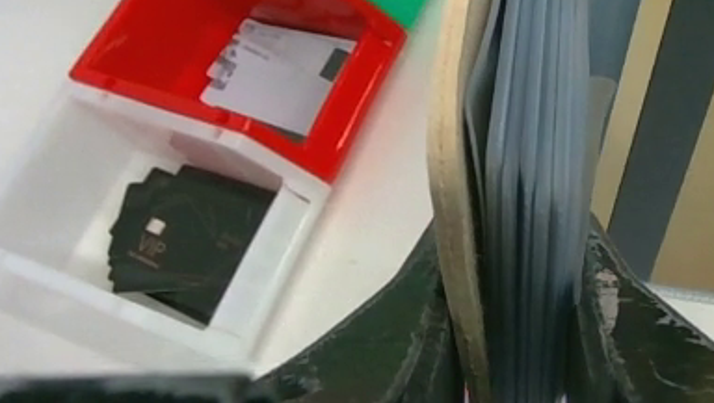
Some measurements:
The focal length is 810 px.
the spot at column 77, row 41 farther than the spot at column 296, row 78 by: 11.1 cm.
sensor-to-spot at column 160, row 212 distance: 56.9 cm.
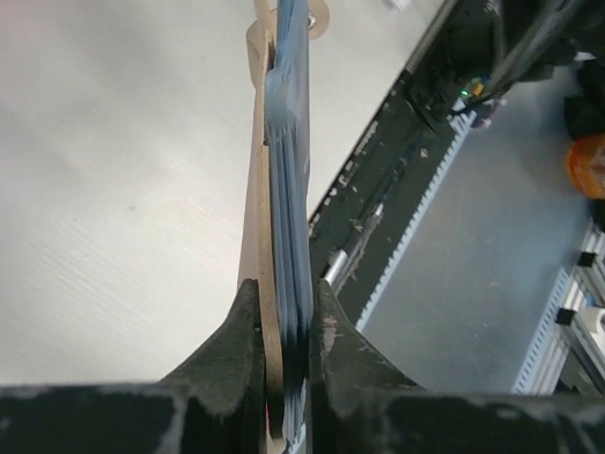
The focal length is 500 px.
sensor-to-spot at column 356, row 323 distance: 52.8 cm.
